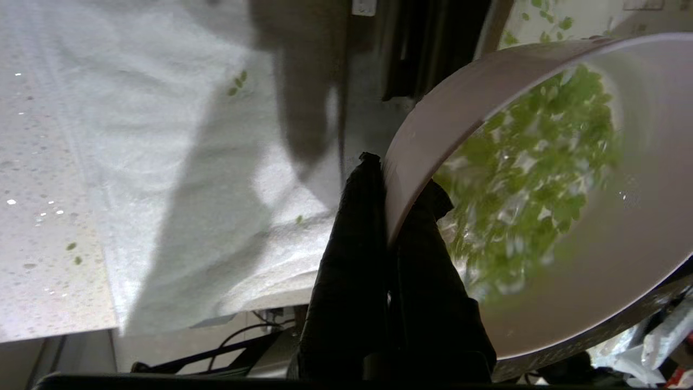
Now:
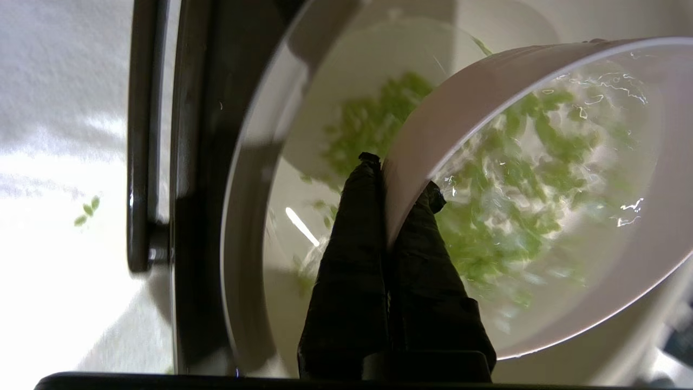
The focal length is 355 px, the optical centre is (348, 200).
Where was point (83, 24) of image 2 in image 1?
out of view
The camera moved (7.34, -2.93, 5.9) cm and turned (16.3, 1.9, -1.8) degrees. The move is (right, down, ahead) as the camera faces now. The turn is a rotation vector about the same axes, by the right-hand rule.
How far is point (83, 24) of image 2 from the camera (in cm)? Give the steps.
Same point in image 1: out of view, so can't triangulate
Depth by eye ≈ 20.6 cm
